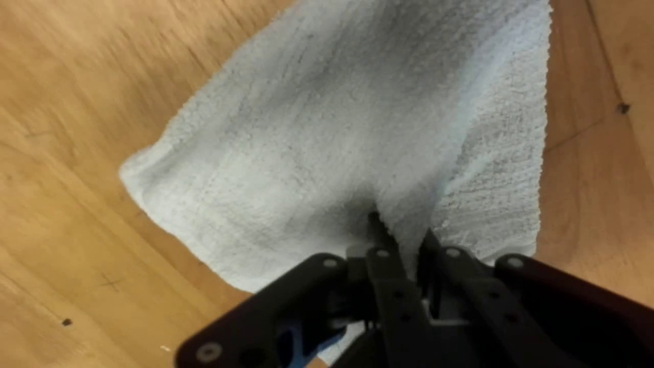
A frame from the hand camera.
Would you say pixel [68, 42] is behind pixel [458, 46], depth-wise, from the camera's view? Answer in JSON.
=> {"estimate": true}
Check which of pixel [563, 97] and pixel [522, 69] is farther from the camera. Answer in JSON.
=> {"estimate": "pixel [563, 97]"}
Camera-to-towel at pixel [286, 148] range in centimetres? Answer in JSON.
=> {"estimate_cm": 15.7}
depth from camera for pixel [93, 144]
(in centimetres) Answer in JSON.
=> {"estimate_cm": 17.4}
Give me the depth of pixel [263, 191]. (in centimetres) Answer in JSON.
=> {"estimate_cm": 16.2}
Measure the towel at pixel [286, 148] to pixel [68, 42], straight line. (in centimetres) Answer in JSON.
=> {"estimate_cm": 10.0}
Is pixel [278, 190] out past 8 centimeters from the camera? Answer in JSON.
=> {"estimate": true}
